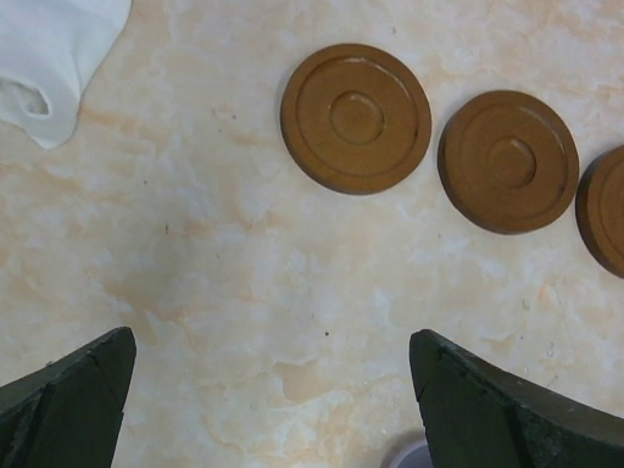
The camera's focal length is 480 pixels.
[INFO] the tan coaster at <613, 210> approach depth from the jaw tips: 19.4 centimeters
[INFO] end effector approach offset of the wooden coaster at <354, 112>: 23.0 centimeters
